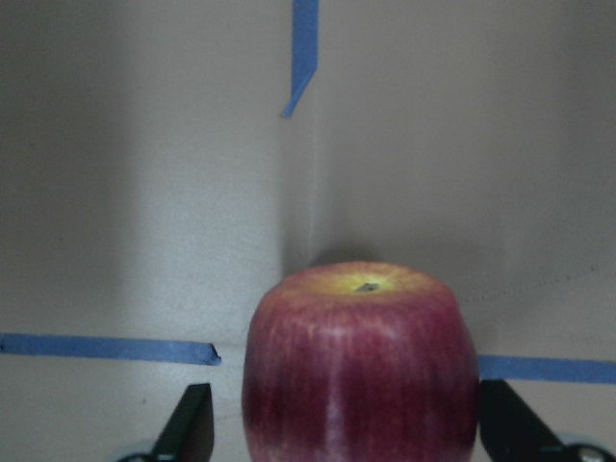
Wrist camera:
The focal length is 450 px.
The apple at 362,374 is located 4 centimeters from the end effector's fingertips.
